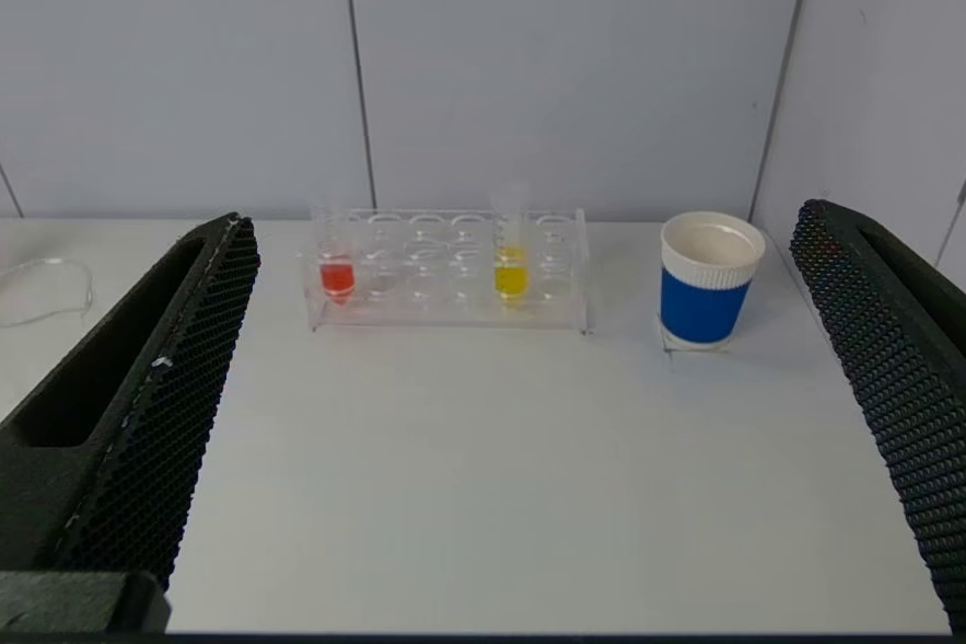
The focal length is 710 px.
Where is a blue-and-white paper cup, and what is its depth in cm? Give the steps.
Position in the image: (714, 245)
Edges: (711, 349), (713, 213)
Size in the image = √((713 − 711)² + (349 − 213)²) = 136 px
Actual size ≈ 10.8 cm
Depth = focal length × actual size ÷ size in the image = 710 × 10.8 ÷ 136 = 56.4 cm
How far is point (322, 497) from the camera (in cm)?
46.8
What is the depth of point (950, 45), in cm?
42.2
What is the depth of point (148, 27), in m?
0.655
